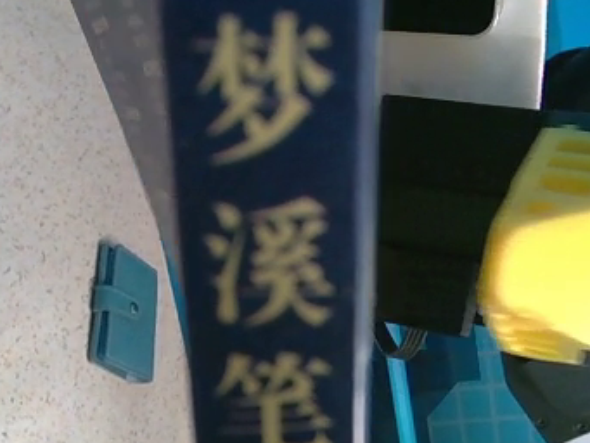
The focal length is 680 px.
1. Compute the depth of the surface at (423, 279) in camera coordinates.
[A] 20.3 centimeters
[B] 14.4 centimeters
[A] 20.3 centimeters
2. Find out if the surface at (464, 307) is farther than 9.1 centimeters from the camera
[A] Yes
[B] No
[A] Yes
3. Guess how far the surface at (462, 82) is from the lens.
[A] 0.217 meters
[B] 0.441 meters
[A] 0.217 meters
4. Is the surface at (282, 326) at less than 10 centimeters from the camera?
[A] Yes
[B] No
[A] Yes
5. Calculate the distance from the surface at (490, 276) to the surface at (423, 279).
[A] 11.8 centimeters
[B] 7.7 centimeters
[B] 7.7 centimeters
